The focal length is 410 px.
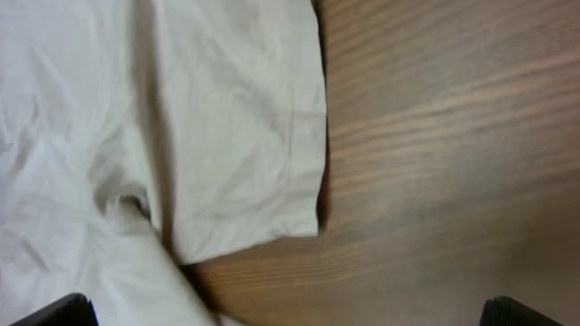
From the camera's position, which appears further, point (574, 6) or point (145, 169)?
point (145, 169)

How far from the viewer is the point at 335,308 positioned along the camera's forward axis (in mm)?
321

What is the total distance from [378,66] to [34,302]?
0.438 meters

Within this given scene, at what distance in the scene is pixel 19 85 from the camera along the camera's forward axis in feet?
1.537

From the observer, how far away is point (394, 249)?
30.2 cm

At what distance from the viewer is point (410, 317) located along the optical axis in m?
0.298

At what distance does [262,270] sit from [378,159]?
0.136 metres

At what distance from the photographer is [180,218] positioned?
0.378 meters

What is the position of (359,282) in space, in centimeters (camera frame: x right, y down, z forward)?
(5.3, 9.1, 31.3)

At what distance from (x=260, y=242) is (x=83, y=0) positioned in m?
0.307

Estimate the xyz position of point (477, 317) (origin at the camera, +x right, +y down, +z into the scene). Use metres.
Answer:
(0.128, 0.106, 0.279)

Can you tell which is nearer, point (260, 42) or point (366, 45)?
point (366, 45)

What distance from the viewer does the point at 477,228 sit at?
279 mm

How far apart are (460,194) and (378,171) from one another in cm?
5.8

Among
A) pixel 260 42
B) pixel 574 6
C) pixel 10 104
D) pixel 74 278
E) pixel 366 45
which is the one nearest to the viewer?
pixel 574 6

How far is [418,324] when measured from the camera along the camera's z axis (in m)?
0.296

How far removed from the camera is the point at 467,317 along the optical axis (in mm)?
282

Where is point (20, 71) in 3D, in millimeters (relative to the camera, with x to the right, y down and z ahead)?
(-309, -105, 467)

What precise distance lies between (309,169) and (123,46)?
0.723 ft

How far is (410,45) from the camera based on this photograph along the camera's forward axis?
0.296 metres

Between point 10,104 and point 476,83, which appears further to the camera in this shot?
point 10,104

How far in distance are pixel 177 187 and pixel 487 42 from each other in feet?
0.916

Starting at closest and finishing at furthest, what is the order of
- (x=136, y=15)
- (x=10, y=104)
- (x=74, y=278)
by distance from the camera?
(x=136, y=15)
(x=74, y=278)
(x=10, y=104)
